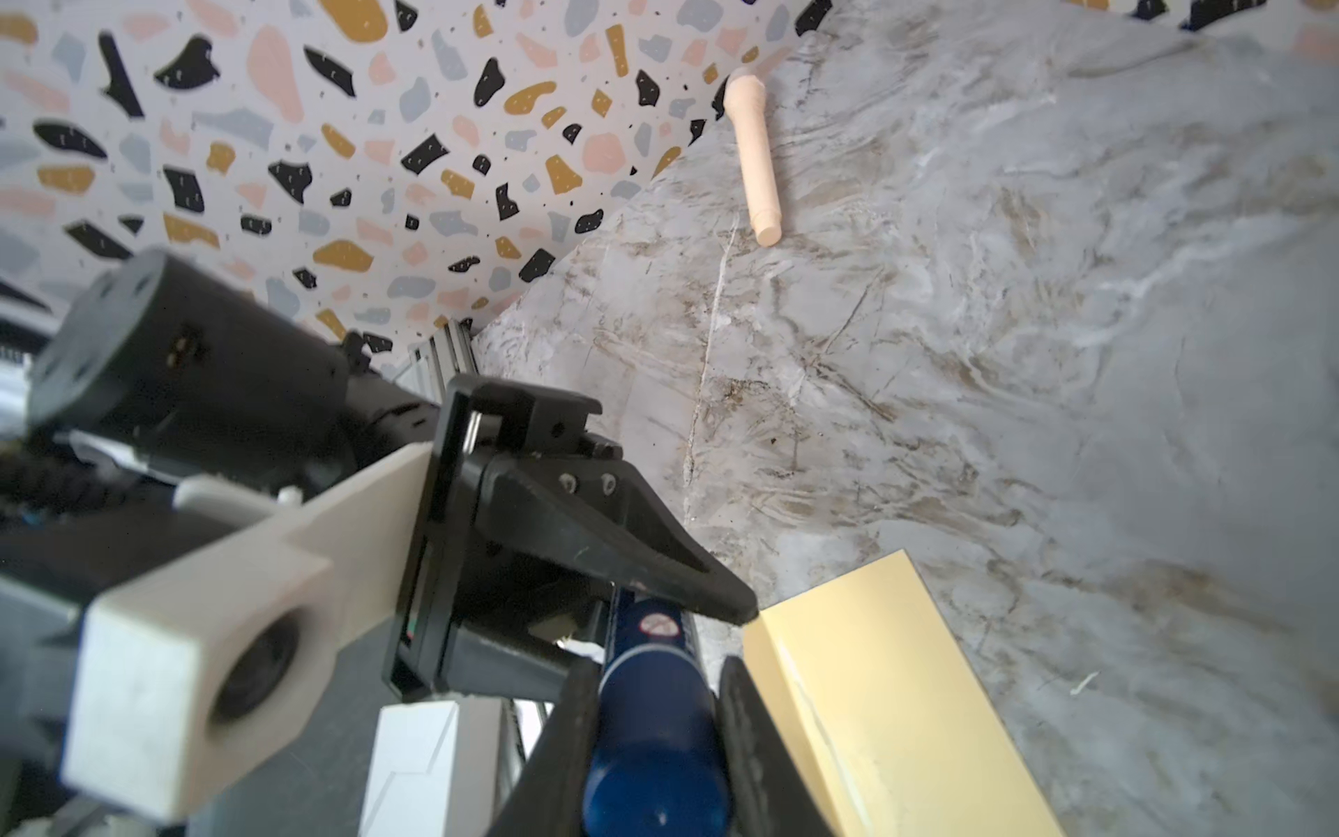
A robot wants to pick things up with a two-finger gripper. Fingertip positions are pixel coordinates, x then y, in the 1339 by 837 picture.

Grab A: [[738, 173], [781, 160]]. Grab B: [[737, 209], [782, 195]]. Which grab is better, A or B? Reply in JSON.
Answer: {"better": "A", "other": "off_balance"}

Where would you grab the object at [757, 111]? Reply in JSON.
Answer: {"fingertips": [[736, 177], [782, 159]]}

